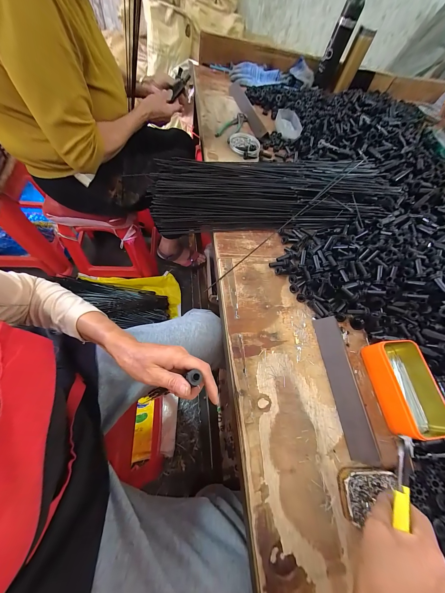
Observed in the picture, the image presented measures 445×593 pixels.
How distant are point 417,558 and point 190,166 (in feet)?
2.244

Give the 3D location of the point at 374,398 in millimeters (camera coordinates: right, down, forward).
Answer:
(261, 175, 364)

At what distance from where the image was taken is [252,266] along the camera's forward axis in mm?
446

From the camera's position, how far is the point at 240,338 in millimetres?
375

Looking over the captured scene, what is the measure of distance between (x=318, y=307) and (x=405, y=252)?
8.31 inches

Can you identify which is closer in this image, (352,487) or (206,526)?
(352,487)

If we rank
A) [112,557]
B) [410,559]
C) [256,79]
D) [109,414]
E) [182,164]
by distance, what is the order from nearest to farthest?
[410,559] < [112,557] < [109,414] < [182,164] < [256,79]

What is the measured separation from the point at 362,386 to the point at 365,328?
11.1 centimetres

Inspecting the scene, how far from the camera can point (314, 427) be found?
1.084ft

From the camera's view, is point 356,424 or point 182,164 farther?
point 182,164

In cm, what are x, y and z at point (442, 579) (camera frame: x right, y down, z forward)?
(20.8, 26.8, 20.0)

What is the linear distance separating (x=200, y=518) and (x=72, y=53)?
921 mm

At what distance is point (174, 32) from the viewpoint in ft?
4.508

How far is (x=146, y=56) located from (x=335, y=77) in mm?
1303

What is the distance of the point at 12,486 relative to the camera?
18.2 centimetres

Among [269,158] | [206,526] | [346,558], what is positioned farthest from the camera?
[269,158]

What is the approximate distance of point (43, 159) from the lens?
555 mm

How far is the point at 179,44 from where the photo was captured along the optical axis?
1.456m

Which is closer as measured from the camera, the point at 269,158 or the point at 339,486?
the point at 339,486

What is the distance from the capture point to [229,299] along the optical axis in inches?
15.88

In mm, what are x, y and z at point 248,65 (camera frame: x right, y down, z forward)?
(92, -833, 764)

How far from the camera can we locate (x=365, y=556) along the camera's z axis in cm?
21.9

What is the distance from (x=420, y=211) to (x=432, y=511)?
60.7 cm
